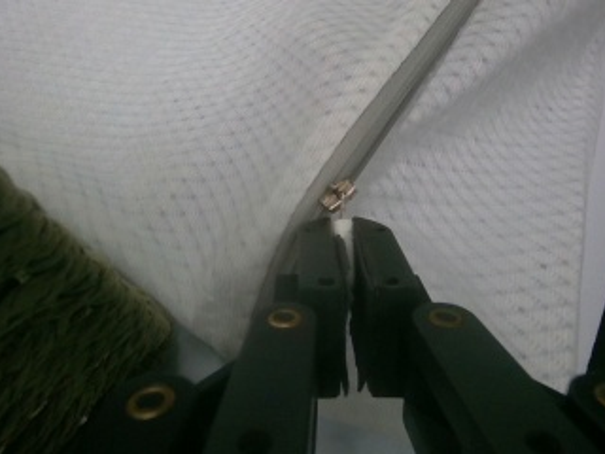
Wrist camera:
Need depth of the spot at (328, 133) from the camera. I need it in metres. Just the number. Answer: 0.113
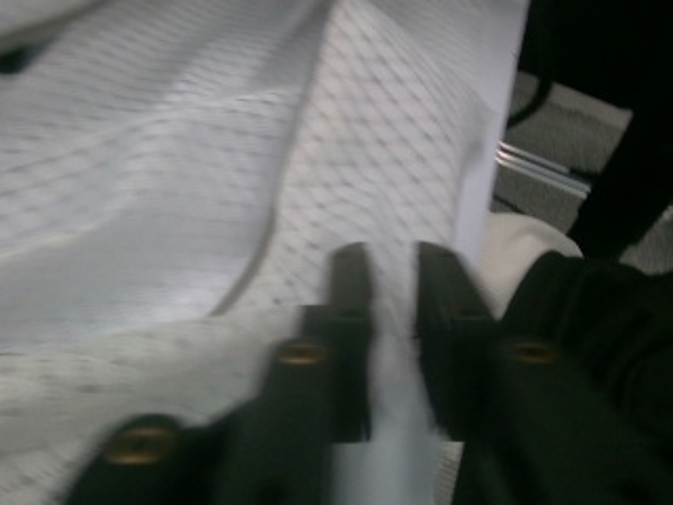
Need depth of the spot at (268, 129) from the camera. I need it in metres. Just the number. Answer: 0.171
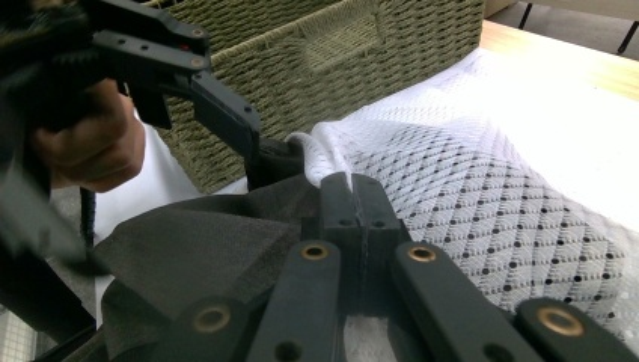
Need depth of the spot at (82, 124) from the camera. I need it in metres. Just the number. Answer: 0.159
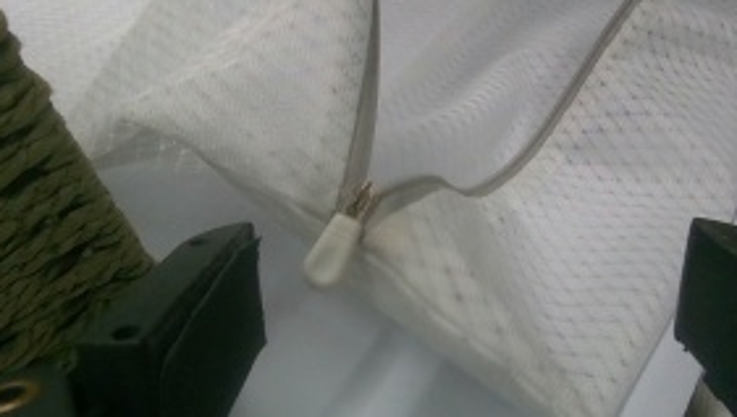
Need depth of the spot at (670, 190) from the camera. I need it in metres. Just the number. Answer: 0.212
